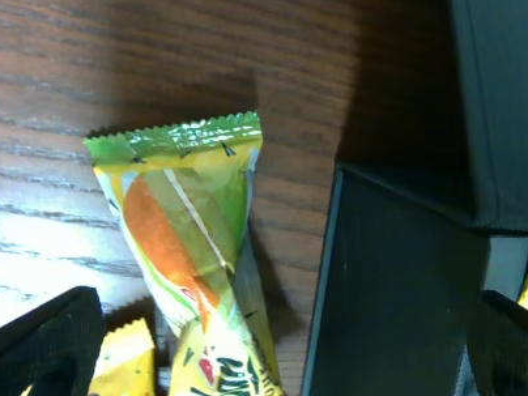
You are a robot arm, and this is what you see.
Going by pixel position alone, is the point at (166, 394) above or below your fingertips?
below
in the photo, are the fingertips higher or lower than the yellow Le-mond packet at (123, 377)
higher
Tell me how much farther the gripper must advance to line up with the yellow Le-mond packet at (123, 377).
roughly 27 millimeters
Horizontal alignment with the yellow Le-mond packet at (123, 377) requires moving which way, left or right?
left
